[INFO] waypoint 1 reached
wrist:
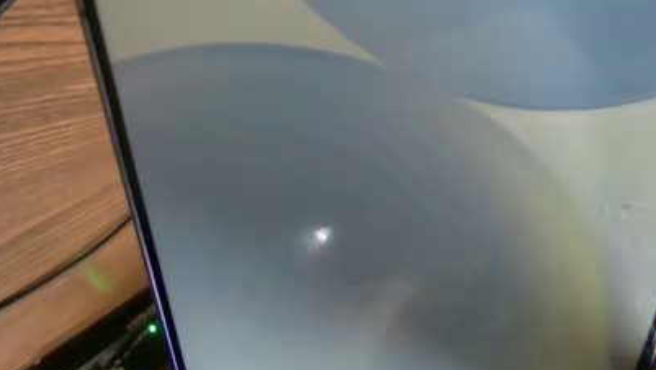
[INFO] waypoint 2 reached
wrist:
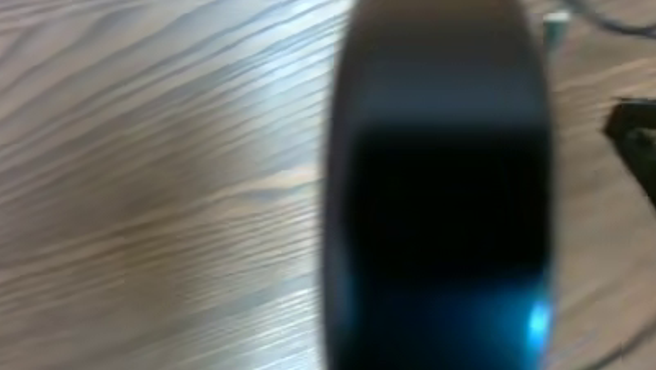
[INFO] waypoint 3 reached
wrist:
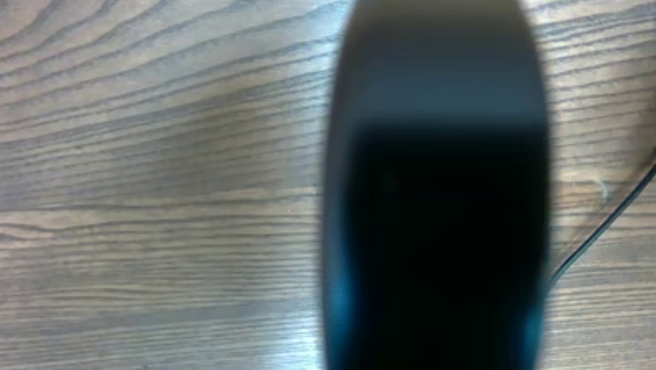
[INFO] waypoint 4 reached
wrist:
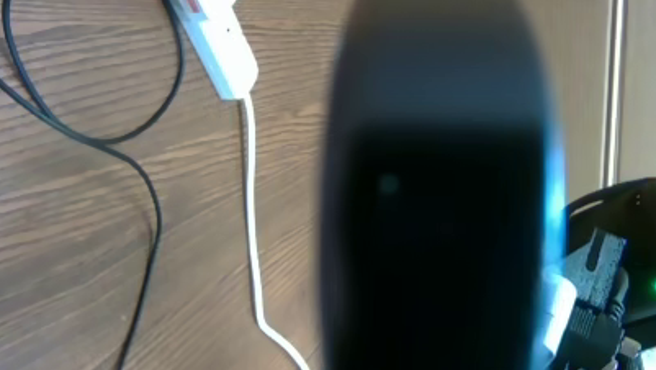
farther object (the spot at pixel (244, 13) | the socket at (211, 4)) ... the spot at pixel (244, 13)
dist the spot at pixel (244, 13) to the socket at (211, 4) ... 14.1 centimetres
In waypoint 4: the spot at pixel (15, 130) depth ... 42.6 centimetres
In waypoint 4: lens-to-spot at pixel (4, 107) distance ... 41.8 centimetres
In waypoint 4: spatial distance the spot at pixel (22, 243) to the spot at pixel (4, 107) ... 10.2 centimetres
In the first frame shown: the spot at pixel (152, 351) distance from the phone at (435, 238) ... 51.6 centimetres
